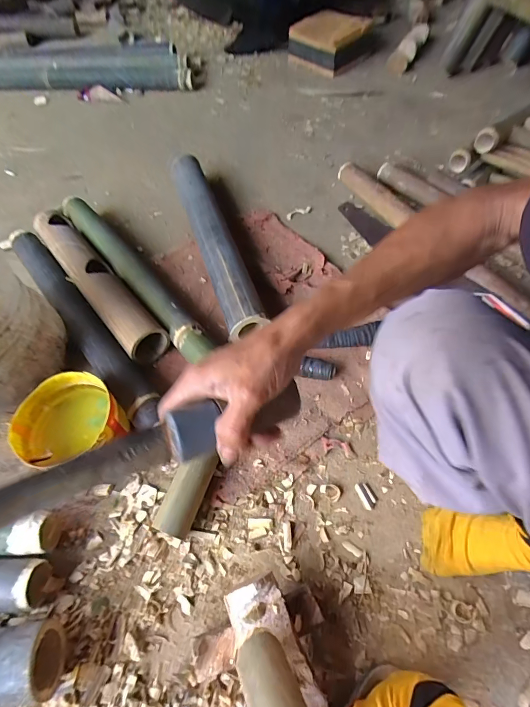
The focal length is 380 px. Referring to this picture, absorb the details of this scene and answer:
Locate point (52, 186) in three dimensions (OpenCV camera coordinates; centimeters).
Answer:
(-61.8, -48.5, 110.7)

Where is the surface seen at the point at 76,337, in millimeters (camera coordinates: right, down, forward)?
(-351, -30, 712)

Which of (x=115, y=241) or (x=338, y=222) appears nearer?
(x=115, y=241)

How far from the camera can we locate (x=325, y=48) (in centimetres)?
158.9

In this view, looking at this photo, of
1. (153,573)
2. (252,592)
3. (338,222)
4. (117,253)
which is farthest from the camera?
(338,222)

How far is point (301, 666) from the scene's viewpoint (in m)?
0.42

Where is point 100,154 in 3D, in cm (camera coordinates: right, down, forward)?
(-50.1, -60.6, 116.2)

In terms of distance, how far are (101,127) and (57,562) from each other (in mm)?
1268

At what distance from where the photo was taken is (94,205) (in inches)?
39.55

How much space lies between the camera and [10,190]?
1.08 metres

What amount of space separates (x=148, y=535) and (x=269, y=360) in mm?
428

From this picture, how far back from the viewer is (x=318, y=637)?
1.596ft

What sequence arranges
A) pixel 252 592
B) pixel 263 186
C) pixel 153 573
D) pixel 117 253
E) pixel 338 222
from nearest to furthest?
1. pixel 252 592
2. pixel 153 573
3. pixel 117 253
4. pixel 338 222
5. pixel 263 186

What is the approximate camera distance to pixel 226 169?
116.4cm

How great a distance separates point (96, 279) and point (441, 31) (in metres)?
1.46

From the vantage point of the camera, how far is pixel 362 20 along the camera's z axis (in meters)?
1.31

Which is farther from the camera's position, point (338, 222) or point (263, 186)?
point (263, 186)

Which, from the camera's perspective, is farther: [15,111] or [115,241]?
[15,111]

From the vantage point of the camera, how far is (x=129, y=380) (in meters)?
0.65

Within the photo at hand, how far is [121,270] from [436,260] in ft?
2.15

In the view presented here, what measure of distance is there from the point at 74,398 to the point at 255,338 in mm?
513

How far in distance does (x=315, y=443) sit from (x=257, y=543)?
174 mm

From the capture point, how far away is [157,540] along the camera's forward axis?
0.56 m
